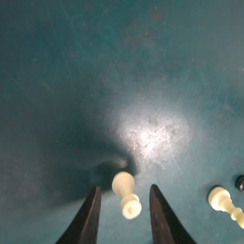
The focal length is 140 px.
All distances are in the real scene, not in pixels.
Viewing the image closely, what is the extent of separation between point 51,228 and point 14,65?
10.5 cm

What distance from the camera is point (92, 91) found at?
0.09 m

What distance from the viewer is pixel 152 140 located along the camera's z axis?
10.6 cm

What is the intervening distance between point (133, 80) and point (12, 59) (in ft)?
0.23

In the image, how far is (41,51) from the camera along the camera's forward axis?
0.08 meters

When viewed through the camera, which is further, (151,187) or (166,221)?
(151,187)

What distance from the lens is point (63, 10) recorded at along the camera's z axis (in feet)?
0.25

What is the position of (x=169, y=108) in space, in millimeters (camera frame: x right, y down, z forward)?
(37, -10, 104)

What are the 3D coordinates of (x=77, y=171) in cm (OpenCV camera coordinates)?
(-3.1, 3.2, 9.7)

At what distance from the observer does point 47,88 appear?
82 mm

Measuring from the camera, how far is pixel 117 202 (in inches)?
4.35

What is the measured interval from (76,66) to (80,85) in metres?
0.01

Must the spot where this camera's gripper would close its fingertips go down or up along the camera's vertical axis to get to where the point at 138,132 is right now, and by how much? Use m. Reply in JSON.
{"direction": "up", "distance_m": 0.041}

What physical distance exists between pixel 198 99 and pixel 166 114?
0.03 meters

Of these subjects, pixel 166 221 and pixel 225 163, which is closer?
pixel 166 221

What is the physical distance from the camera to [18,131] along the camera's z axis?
0.08 m

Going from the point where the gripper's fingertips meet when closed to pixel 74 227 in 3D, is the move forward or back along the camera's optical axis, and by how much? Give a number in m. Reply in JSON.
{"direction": "back", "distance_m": 0.033}

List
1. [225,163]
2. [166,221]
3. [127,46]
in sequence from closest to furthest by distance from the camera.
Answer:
1. [166,221]
2. [127,46]
3. [225,163]

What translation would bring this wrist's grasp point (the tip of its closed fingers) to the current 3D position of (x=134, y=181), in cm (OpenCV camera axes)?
(0.8, -0.4, 1.4)

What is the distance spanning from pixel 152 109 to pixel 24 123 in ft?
0.27

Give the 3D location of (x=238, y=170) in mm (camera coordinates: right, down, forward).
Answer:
(118, 46, 136)

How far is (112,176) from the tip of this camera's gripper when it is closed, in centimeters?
1.6

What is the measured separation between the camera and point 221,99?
11.3cm

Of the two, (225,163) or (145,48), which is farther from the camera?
(225,163)

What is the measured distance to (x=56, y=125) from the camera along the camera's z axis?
8.7cm

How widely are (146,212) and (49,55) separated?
13.3 cm

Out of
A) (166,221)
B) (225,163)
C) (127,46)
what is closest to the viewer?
(166,221)
